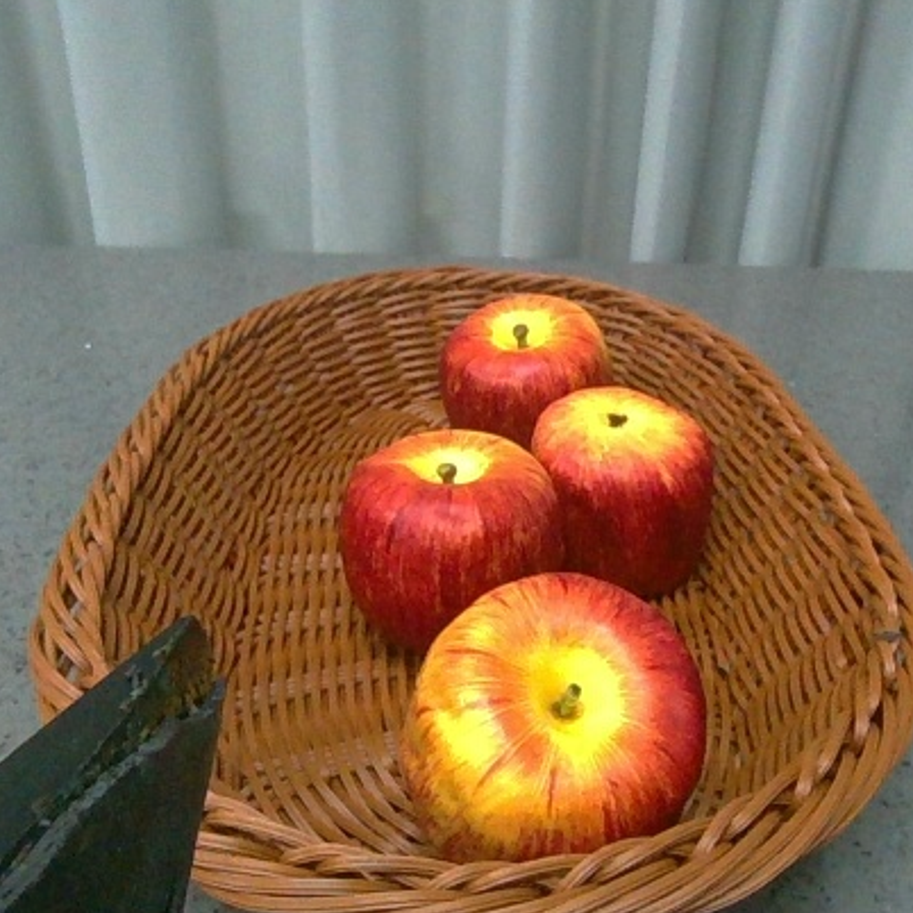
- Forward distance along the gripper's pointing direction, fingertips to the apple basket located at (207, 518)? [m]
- The apple basket located at (207, 518): 0.188 metres.
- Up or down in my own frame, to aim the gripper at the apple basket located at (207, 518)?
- Move the gripper down.
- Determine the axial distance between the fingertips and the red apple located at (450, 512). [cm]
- 13.7 centimetres or so.
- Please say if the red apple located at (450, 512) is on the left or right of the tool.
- Left, that's it.
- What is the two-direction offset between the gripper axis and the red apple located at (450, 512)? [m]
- Shift 0.020 metres left and 0.078 metres down.
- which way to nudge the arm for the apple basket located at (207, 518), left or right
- My answer: left.
